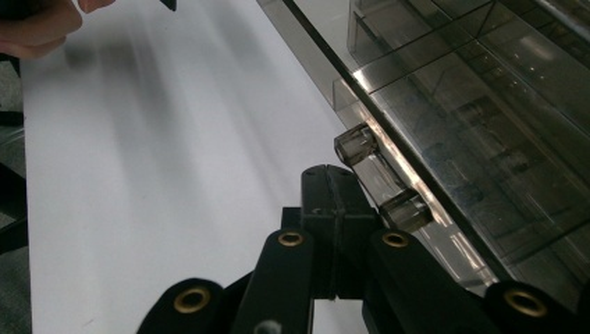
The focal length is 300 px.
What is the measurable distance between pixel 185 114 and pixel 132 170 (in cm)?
5.3

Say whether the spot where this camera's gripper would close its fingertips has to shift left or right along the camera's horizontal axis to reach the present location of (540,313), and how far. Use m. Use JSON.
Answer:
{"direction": "right", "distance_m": 0.032}

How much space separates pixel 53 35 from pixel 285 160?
177 mm

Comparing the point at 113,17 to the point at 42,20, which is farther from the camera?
the point at 113,17

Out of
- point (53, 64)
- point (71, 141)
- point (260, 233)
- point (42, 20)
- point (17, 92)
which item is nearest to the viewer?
point (260, 233)

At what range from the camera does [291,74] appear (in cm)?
22.2

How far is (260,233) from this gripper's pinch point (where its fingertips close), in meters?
0.076

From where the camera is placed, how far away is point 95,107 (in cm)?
23.4

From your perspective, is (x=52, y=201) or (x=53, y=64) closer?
(x=52, y=201)

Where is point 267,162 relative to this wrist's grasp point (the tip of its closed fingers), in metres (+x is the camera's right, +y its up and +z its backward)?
(-0.026, 0.010, -0.082)

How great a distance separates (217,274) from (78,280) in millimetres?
85

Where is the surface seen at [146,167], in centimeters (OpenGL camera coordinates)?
(-10.0, 0.0, -20.5)

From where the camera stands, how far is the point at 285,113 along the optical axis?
0.683 ft

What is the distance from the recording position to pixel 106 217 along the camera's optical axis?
0.631ft

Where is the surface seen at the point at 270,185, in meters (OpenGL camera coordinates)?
(-0.015, -0.012, -0.187)

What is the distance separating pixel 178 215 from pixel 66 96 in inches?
6.00

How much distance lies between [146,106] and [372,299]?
0.218 metres

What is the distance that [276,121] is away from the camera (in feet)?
0.677

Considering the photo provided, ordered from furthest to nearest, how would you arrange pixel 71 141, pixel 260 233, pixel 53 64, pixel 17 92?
1. pixel 17 92
2. pixel 53 64
3. pixel 71 141
4. pixel 260 233

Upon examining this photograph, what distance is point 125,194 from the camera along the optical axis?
19.8cm

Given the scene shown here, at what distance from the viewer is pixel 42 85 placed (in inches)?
9.87

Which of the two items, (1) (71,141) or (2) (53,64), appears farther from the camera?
(2) (53,64)

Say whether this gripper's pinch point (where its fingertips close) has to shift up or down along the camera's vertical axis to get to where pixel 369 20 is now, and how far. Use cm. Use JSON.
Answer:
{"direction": "up", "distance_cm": 9.4}

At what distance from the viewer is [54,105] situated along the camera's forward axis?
0.240 metres

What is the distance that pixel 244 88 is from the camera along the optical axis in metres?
0.223

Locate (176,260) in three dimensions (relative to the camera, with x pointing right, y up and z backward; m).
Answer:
(-0.069, -0.055, -0.175)

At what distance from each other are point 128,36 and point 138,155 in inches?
4.89
